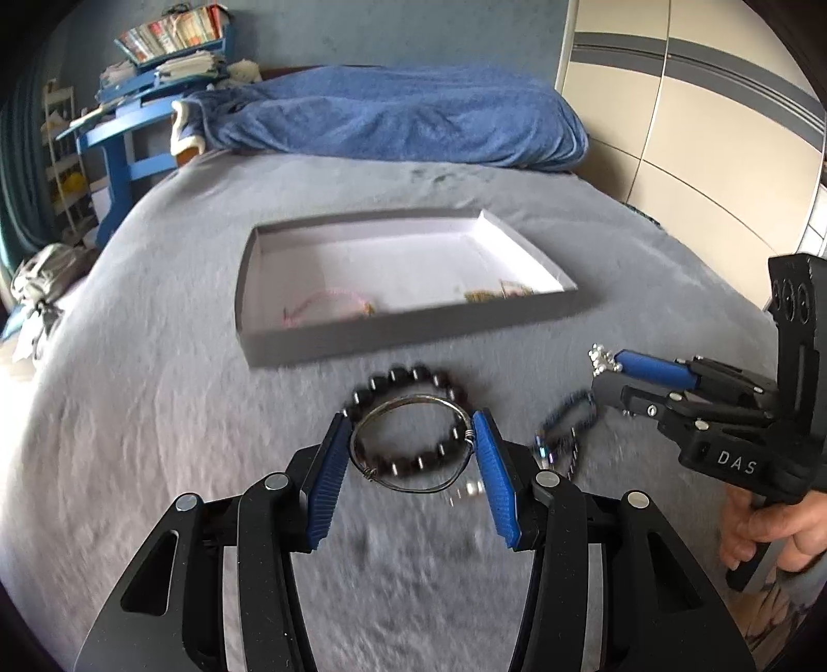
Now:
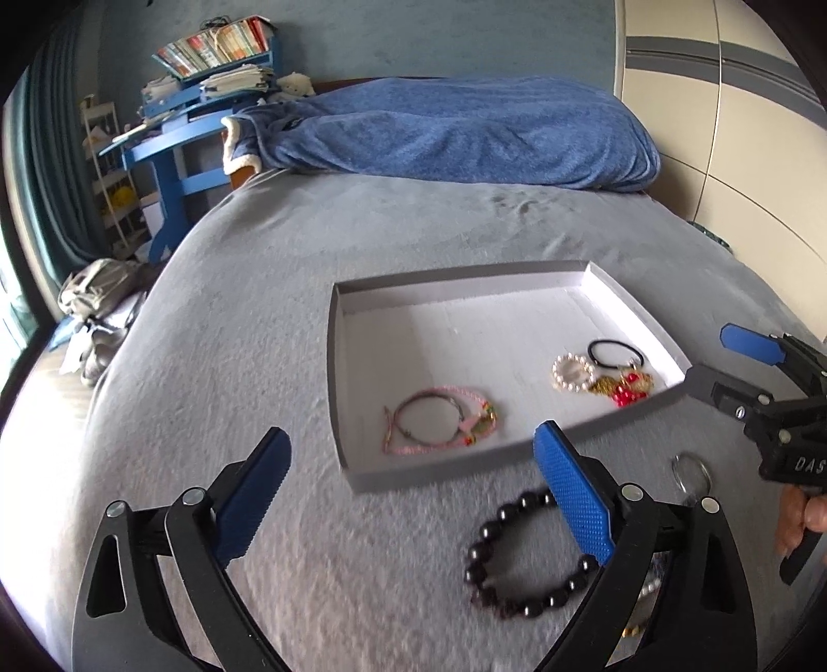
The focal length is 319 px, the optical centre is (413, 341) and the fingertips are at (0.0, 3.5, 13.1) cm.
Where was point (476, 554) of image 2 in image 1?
[348, 414]
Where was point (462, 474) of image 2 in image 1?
[341, 355]
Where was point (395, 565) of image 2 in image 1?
[278, 425]
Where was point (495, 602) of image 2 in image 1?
[362, 455]
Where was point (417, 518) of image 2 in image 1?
[300, 388]
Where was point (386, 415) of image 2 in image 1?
[284, 314]
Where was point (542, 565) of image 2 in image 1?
[412, 431]
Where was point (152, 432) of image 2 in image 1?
[98, 347]
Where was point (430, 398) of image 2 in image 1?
[321, 299]
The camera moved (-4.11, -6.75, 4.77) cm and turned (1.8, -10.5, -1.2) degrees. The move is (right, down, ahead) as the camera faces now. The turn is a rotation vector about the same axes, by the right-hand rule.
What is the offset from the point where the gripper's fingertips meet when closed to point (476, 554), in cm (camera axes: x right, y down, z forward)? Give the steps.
Match in image 1: (348, 414)
Lens distortion: too large to triangulate
Depth by eye ~ 14.3 cm
Right of the camera ~ 3.4 cm
Down from the camera ~ 11.5 cm
From the fingertips = (right, down, depth) - fingertips = (3.4, 11.5, 14.3) - (0.0, 3.5, 13.1) = (3.4, 8.0, 1.2) cm
Between the fingers? no
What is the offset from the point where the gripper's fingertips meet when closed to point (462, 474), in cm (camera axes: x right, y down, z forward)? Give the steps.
Match in image 1: (341, 355)
Lens distortion: too large to triangulate
Depth by eye ~ 18.2 cm
Right of the camera ~ 3.0 cm
Down from the camera ~ 8.1 cm
From the fingertips = (right, down, depth) - fingertips = (3.0, 8.1, 18.2) - (0.0, 3.5, 13.1) = (3.0, 4.6, 5.1) cm
Between the fingers? no
